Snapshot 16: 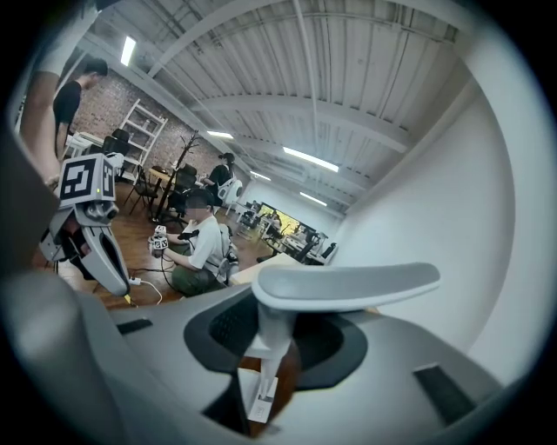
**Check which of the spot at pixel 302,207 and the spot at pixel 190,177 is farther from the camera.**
The spot at pixel 302,207 lies farther out.

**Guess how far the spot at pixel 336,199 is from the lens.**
Somewhere near 4.48 meters.

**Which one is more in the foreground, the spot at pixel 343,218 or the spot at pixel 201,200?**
Should be the spot at pixel 201,200.

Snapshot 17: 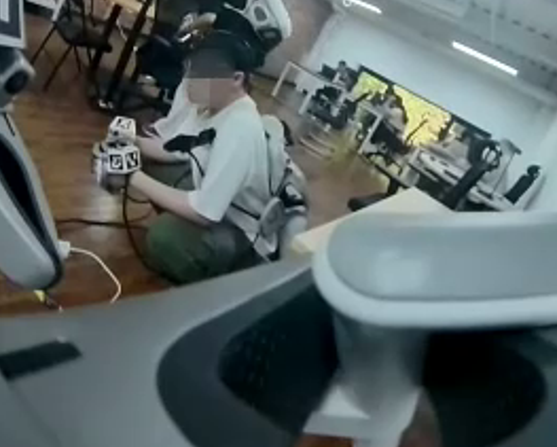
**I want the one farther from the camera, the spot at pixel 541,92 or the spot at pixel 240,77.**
The spot at pixel 541,92 lies farther out.

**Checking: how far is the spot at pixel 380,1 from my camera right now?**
3.98 meters from the camera.

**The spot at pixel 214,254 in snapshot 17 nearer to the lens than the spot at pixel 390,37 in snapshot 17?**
Yes.

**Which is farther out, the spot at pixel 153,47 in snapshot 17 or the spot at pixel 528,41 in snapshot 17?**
The farther one is the spot at pixel 528,41 in snapshot 17.

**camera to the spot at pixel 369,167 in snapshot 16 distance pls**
About 2.49 meters.

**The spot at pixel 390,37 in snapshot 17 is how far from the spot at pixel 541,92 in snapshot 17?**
roughly 2.48 meters

